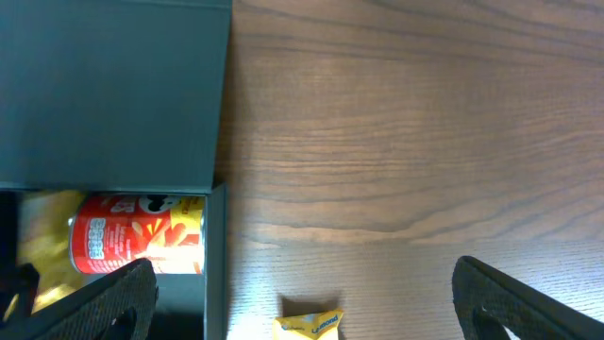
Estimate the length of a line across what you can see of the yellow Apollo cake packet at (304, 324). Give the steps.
Real span ≈ 6.4 cm
Opposite edges: (273, 324), (338, 324)
Apparent span = 338 - 273 = 65 px
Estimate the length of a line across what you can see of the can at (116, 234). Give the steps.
Real span ≈ 9.8 cm
Opposite edges: (70, 234), (202, 234)
Apparent span = 202 - 70 = 132 px
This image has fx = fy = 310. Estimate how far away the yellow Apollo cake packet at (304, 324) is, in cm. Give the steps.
Depth = focal length * real span / apparent span = 310 * 6.4 / 65 = 30.5 cm
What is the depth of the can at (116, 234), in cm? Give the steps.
Depth = focal length * real span / apparent span = 310 * 9.8 / 132 = 23.0 cm
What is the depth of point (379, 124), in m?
0.31
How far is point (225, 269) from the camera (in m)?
0.31
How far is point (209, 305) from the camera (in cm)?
24.1
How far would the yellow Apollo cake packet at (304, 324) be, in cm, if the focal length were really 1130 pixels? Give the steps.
Depth = focal length * real span / apparent span = 1130 * 6.4 / 65 = 111.3 cm
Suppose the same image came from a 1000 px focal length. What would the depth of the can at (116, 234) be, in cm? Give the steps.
Depth = focal length * real span / apparent span = 1000 * 9.8 / 132 = 74.2 cm
